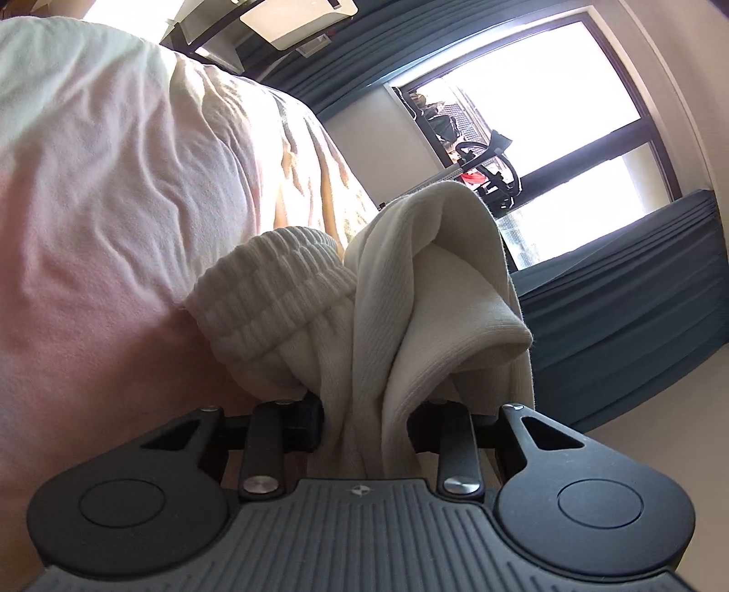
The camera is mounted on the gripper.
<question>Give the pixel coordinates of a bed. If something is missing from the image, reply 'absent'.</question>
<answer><114, 205></answer>
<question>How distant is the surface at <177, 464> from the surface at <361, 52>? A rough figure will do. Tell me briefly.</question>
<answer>Best guess: 182 cm.</answer>
